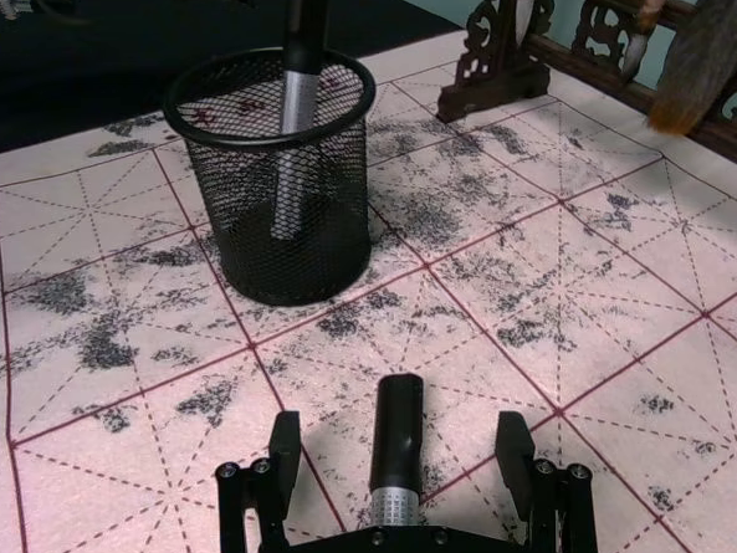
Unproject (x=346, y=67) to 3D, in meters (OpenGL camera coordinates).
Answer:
(-0.010, 0.098, -0.229)

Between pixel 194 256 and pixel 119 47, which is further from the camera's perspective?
pixel 119 47

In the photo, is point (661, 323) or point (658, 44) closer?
point (661, 323)

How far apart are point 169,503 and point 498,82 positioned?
0.348m

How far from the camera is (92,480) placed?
0.632 feet

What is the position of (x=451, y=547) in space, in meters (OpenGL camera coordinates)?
(0.018, -0.057, -0.103)

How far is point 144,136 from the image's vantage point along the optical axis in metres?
0.369

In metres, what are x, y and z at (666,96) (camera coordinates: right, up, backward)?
(0.149, 0.090, -0.240)

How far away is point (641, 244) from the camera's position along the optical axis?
27.8 centimetres

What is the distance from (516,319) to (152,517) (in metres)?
0.179

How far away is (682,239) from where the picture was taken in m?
0.281

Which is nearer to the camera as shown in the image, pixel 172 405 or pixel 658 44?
pixel 172 405

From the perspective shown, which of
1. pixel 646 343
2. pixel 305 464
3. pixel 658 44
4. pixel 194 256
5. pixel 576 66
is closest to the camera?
pixel 305 464

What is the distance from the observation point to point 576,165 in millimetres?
333

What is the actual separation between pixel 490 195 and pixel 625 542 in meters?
0.203

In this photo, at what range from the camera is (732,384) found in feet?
0.709

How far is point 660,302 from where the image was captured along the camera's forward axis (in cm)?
24.9

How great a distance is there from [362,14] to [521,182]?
33.4 cm

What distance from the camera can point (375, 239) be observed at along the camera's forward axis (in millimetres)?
286

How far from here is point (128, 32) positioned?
0.502 meters

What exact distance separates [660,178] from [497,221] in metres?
0.125

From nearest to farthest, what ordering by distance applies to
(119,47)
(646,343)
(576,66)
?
1. (646,343)
2. (576,66)
3. (119,47)

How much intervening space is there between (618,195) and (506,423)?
217 millimetres
